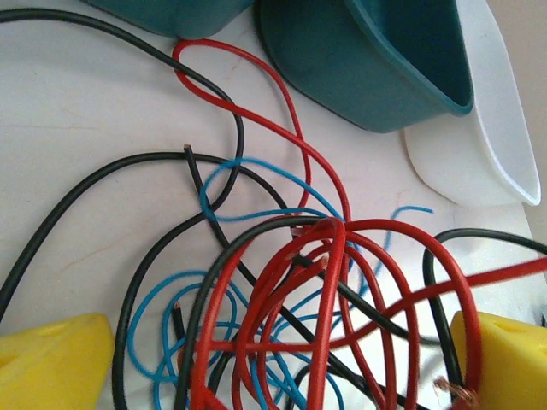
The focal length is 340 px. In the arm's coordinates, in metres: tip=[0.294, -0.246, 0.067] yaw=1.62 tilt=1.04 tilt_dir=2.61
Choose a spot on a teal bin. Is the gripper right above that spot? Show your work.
Teal bin: at (382, 63)
Where the gripper would land: (252, 329)
Gap right in the picture ≈ 0.061 m
Gap up in the picture ≈ 0.124 m
Picture right, in the arm's axes = (cos(yaw), sin(yaw)) = (cos(1.62), sin(1.62)) = (-0.049, 0.999)
Picture up, in the arm's axes = (-sin(yaw), cos(yaw)) = (-0.999, -0.049)
Move = gap right × picture right + gap up × picture up = 0.061 × (-0.049, 0.999) + 0.124 × (-0.999, -0.049) = (-0.127, 0.055) m
Target = tip + move = (0.294, -0.246) + (-0.127, 0.055) = (0.167, -0.191) m
Length of the move = √((-0.127)² + 0.055²) = 0.138 m
Lined up (within 0.02 m)? 0.138 ≥ 0.02, so no
